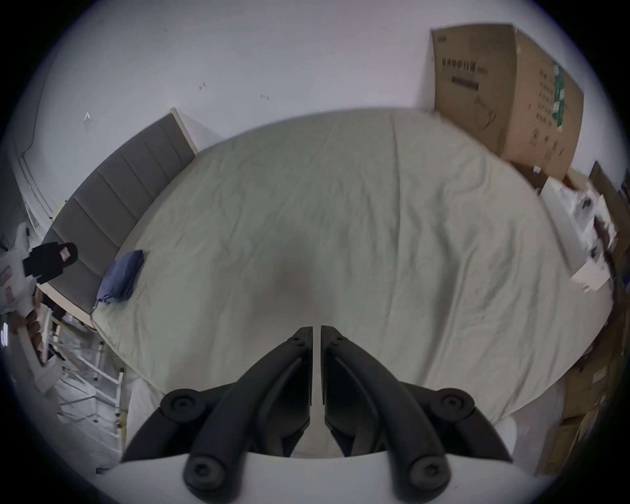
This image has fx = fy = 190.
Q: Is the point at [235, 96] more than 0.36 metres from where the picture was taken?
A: yes
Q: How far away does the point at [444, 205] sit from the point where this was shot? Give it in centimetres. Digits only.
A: 28.3
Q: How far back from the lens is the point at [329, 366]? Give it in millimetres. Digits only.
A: 82
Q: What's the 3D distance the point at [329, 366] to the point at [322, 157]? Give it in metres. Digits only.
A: 0.489
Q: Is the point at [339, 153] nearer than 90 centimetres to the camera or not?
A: yes
